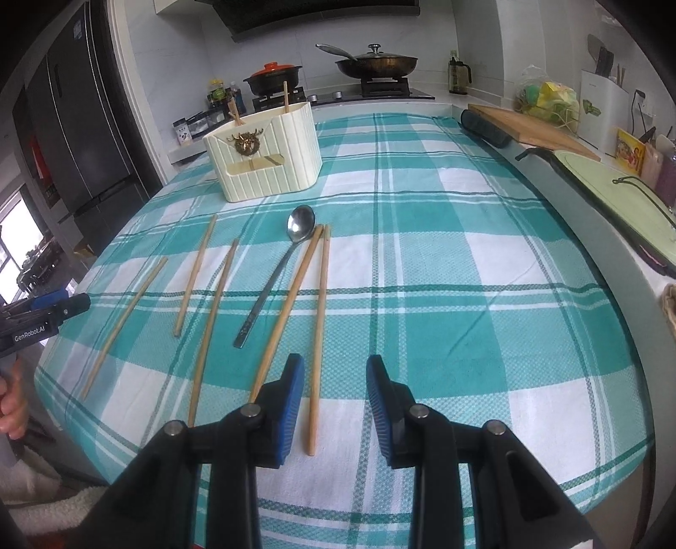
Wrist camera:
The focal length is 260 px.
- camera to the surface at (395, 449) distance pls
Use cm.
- approximately 6.6 cm
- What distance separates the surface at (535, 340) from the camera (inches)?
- approximately 6.1 in
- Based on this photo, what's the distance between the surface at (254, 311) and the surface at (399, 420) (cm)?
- approximately 17.4 cm
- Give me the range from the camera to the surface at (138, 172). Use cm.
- approximately 73.2 cm
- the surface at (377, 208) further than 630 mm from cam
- nope
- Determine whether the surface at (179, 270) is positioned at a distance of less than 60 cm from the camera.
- yep
